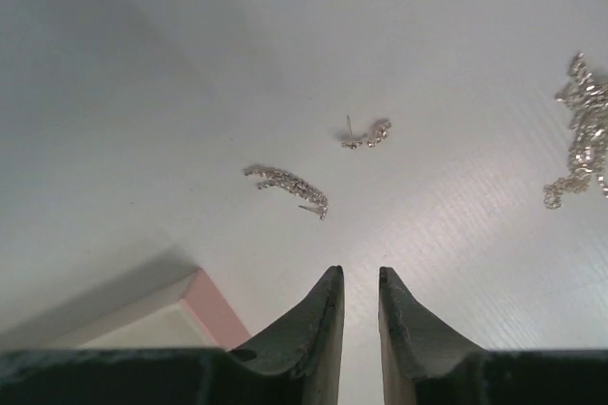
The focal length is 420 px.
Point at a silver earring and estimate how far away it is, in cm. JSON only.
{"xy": [281, 179], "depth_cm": 21.0}
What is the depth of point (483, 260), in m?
0.236
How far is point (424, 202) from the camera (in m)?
0.220
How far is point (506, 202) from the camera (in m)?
0.223
